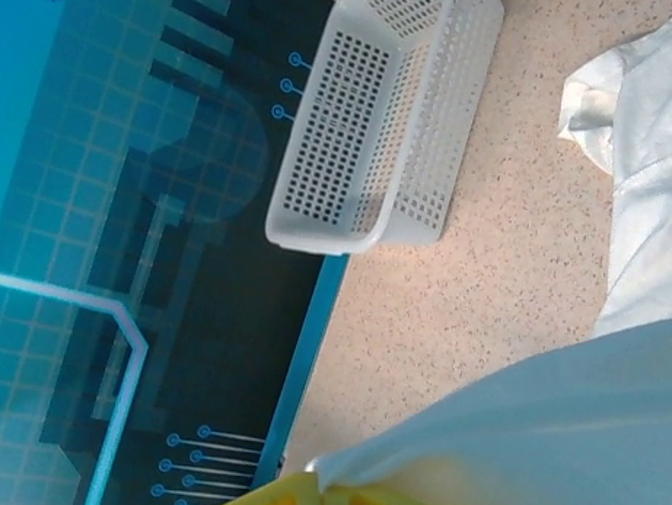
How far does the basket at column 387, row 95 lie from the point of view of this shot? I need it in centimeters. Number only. 79.3
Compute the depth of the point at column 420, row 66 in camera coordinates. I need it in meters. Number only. 0.750
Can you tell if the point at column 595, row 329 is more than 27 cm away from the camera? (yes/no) yes
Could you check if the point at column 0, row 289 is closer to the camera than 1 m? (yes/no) yes
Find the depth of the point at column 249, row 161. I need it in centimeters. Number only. 76.1
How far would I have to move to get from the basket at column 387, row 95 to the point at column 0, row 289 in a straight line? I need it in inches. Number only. 21.3
